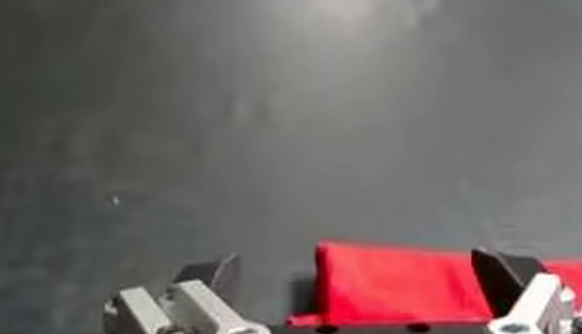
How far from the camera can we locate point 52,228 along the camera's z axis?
274 millimetres

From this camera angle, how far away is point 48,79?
1.131ft

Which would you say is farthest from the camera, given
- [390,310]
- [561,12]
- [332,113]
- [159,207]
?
[561,12]

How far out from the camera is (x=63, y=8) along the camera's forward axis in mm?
396

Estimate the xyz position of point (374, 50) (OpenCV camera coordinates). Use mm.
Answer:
(56, -77, 409)

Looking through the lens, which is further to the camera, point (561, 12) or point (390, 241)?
point (561, 12)

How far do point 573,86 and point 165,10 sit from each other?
0.279 meters

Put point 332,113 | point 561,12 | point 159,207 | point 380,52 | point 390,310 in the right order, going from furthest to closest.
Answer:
point 561,12 > point 380,52 > point 332,113 > point 159,207 > point 390,310

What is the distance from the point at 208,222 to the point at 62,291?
6.6cm

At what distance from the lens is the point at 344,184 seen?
31.6 centimetres

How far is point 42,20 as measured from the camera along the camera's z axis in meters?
0.384

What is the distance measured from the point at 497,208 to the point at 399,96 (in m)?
0.096

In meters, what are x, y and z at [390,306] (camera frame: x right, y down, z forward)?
(0.040, 0.055, 0.251)

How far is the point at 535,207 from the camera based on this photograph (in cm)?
32.2

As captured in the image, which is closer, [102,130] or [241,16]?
[102,130]

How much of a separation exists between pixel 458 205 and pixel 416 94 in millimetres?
91

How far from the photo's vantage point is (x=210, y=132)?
329mm

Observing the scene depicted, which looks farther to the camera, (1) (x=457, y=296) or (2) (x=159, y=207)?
(2) (x=159, y=207)

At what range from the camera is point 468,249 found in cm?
29.6

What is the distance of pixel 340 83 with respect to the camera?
378 millimetres

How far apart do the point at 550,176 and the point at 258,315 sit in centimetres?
18.7

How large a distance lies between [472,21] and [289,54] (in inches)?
6.11

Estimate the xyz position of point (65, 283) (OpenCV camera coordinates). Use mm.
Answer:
(-87, 45, 255)
